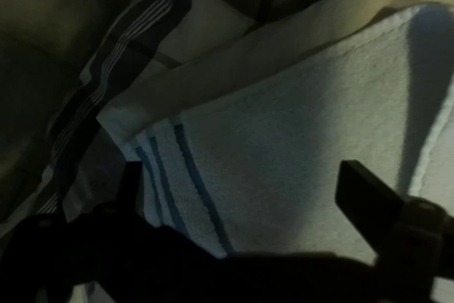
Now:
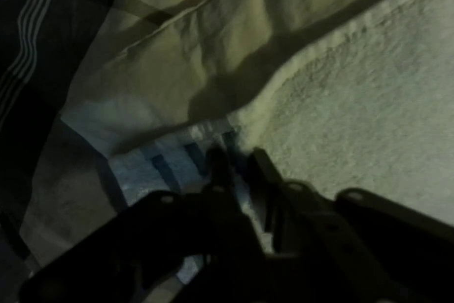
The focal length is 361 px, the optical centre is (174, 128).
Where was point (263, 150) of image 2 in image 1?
moved
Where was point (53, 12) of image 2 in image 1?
[121, 60]
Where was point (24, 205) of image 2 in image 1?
[70, 183]
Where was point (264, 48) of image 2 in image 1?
[224, 88]
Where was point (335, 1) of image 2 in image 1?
[273, 63]
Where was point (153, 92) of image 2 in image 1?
[149, 106]
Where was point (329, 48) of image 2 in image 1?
[255, 89]
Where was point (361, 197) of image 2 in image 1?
on the gripper
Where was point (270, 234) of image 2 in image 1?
on the gripper
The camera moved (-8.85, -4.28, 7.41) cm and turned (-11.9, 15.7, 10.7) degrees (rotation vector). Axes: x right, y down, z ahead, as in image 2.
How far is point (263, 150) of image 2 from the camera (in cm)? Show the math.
In image 1: it moved, so can't triangulate
Depth ≈ 16.2 cm
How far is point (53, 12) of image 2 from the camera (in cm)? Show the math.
In image 1: (121, 60)
Lens distortion: small
Corrected for the turn = (121, 60) rotated by (11.9, -15.7, -10.7) degrees = (-16, -9)
Shift in x = -16 - 53 = -69 px
Pixels from centre = -16 - 174 = -190 px
Depth = (focal length × move right - pixels from centre × move ahead) / shift = (361 × (-8.85) - (-190) × 7.41) / (-69) = (-3194.85 - (-1407.9)) / (-69) = -1786.95 / (-69) = 25.9 cm
